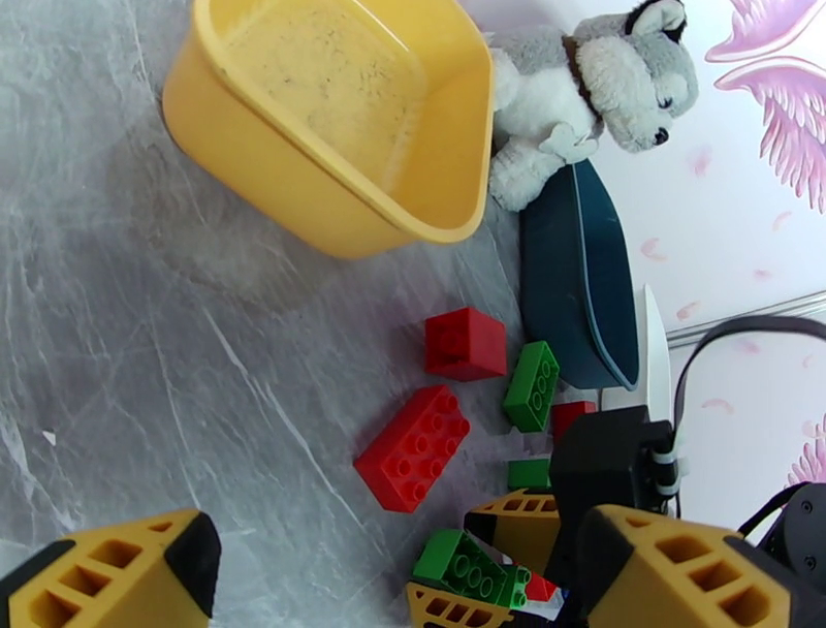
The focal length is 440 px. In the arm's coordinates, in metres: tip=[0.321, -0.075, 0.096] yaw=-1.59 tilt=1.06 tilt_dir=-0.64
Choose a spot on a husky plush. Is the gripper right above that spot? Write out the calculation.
Husky plush: at (577, 89)
Spot straight below the gripper: (237, 498)
Gap right in the image: about 0.160 m
Gap up in the image: about 0.265 m
Image right, in the arm's axes = (cos(yaw), sin(yaw)) = (cos(-1.59), sin(-1.59)) = (-0.019, -1.000)
Image up, in the arm's axes = (-sin(yaw), cos(yaw)) = (1.000, -0.019)
Move = gap right * image right + gap up * image up = 0.160 * (-0.019, -1.000) + 0.265 * (1.000, -0.019) = (0.262, -0.165) m
New position = tip + move = (0.321, -0.075) + (0.262, -0.165) = (0.583, -0.240) m
Length of the move = sqrt(0.262^2 + (-0.165)^2) = 0.310 m
Lined up (within 0.02 m)? 0.310 >= 0.02, so no
